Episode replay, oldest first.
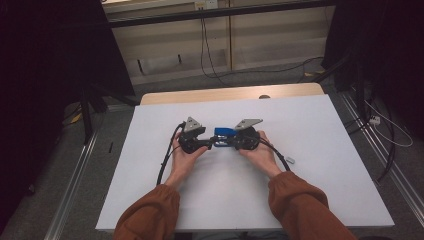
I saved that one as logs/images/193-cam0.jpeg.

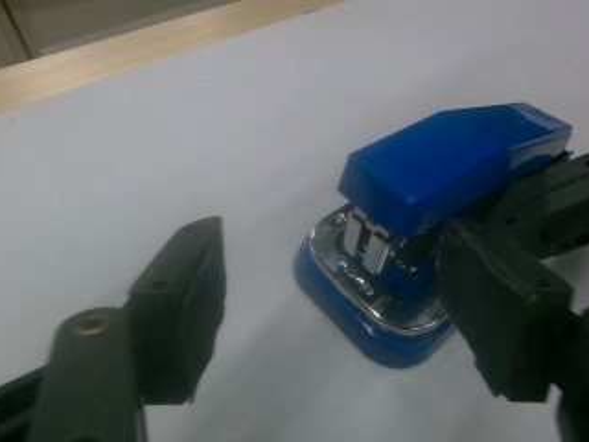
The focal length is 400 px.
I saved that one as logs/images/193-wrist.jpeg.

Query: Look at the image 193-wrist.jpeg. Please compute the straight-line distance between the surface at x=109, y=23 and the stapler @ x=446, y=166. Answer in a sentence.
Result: Taking depth into account, the surface at x=109, y=23 and the stapler @ x=446, y=166 are 143.8 cm apart.
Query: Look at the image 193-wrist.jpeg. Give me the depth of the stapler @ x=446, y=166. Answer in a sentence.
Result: The z-distance from the camera to the stapler @ x=446, y=166 is 10.4 cm.
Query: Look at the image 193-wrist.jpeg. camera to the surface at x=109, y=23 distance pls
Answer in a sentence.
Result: The surface at x=109, y=23 has a depth from the camera of 124.8 cm.
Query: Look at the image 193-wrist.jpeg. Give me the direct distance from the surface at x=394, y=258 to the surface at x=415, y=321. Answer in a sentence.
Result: The distance separating the surface at x=394, y=258 and the surface at x=415, y=321 is roughly 2.0 cm.
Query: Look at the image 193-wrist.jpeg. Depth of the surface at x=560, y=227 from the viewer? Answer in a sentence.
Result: The depth of the surface at x=560, y=227 is 11.9 cm.
